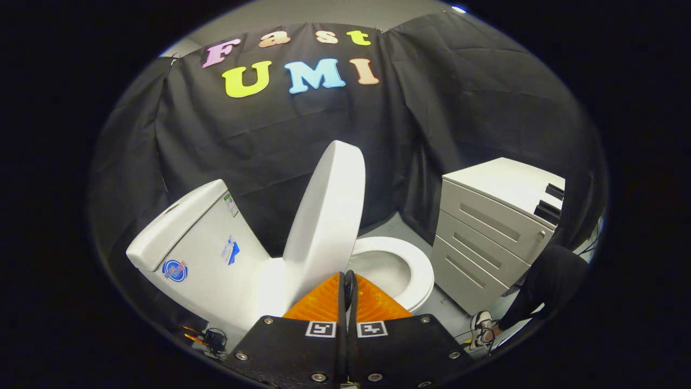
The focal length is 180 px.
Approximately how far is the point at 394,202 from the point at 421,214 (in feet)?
0.78

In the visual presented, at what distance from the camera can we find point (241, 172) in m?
0.84

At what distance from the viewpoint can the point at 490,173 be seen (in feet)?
1.38

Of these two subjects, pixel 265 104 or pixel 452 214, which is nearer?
pixel 452 214

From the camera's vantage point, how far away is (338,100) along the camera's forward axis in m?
0.92

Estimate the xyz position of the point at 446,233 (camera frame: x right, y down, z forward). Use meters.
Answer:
(0.324, 0.122, 0.529)

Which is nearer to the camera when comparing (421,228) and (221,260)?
(221,260)

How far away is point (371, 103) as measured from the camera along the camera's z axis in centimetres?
101.1

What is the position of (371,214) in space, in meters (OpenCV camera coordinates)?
(0.153, 0.108, 1.259)

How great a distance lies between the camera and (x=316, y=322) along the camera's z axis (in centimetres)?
6.9

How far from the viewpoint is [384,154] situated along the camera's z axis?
1.16 m

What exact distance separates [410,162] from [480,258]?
0.93 metres

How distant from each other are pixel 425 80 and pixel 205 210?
4.346 ft

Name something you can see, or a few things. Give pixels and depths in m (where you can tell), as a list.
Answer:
- white drawer cabinet (496,227): 0.323 m
- tank (200,243)

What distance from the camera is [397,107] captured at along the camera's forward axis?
103.9 cm

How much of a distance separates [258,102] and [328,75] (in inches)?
19.06

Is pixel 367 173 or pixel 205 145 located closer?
pixel 205 145

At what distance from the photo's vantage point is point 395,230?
115.9cm
